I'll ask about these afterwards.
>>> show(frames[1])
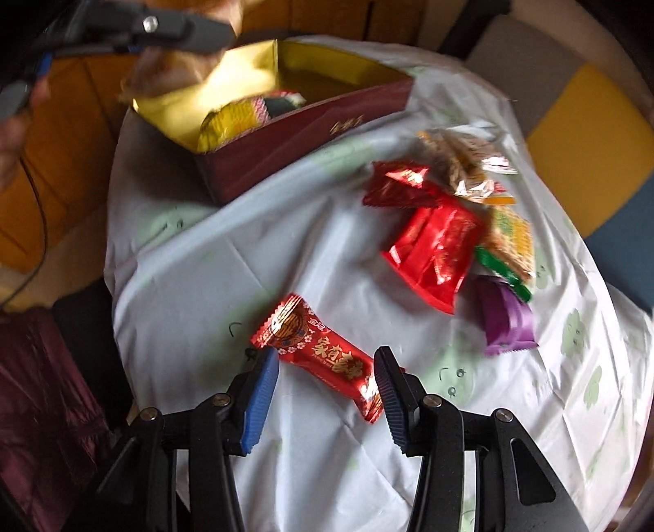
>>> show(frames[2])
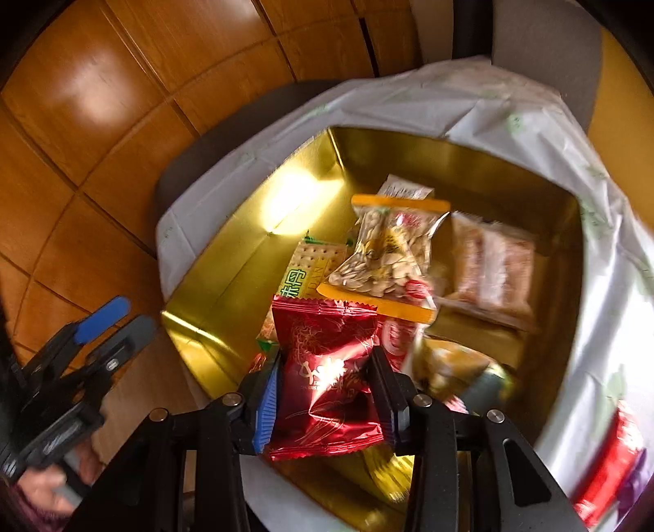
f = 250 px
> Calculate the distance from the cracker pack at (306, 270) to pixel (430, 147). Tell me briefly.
0.167 metres or so.
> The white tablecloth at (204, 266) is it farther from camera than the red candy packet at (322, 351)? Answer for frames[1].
Yes
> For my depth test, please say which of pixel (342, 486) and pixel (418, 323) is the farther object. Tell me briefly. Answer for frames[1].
The farther one is pixel (418, 323).
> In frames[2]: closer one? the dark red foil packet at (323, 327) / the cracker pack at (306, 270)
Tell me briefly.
Closer: the dark red foil packet
